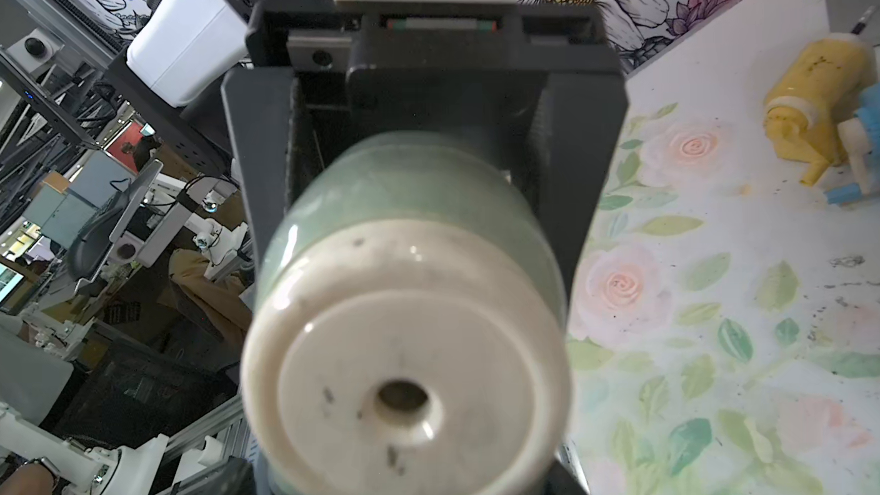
Centering the tool tip on the shavings located at (849, 262) calls for a sideways translation of 348 millimeters to the right.
The approach depth from the fingertips to the shavings located at (849, 262) is about 218 millimeters.
